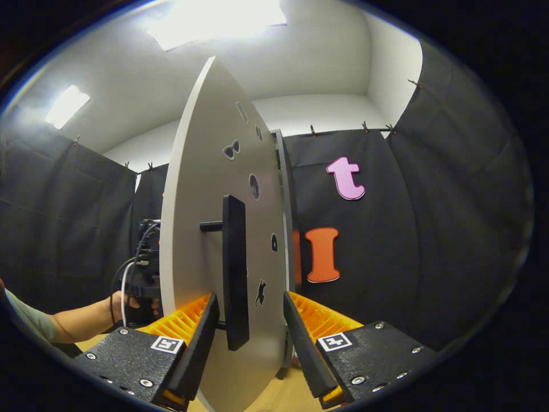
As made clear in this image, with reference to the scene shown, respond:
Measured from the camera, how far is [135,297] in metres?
0.235

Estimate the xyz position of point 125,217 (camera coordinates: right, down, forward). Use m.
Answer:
(-0.993, 0.080, 0.938)

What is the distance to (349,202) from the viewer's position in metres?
0.912

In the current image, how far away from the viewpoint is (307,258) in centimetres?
84.7

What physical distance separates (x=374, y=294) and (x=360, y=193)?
0.597 m

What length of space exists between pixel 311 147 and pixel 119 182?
4.609 feet

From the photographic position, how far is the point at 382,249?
78.8 centimetres

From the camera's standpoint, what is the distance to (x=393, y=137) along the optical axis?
3.205 feet

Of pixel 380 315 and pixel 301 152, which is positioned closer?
pixel 380 315

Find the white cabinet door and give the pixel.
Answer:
[200,240]

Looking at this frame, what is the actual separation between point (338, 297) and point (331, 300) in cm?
3.6

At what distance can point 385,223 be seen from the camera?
82.9cm

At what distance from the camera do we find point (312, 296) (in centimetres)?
77.5

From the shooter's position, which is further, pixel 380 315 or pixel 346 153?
pixel 346 153

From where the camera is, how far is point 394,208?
842 millimetres

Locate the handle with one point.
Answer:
(234, 268)

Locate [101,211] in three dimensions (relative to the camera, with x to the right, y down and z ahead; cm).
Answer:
(-114.8, 3.2, 82.6)

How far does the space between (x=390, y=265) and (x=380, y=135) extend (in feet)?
3.003
